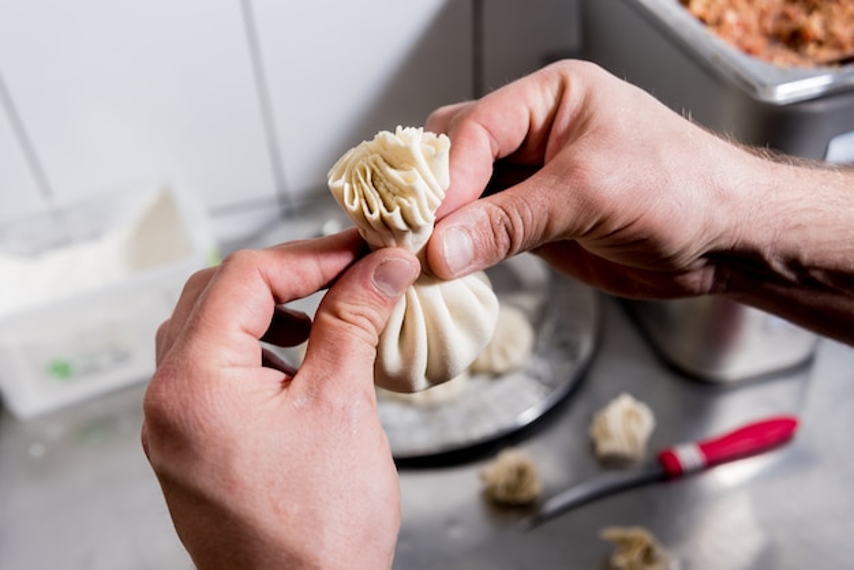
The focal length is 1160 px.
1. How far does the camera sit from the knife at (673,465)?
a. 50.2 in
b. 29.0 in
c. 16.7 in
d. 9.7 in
b. 29.0 in
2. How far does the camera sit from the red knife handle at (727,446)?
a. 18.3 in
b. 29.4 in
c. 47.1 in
b. 29.4 in
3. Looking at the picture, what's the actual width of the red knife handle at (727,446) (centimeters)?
1.7 cm
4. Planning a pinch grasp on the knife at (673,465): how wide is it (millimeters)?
19 mm
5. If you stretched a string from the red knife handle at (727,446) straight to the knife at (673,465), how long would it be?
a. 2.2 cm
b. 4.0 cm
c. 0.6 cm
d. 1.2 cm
b. 4.0 cm
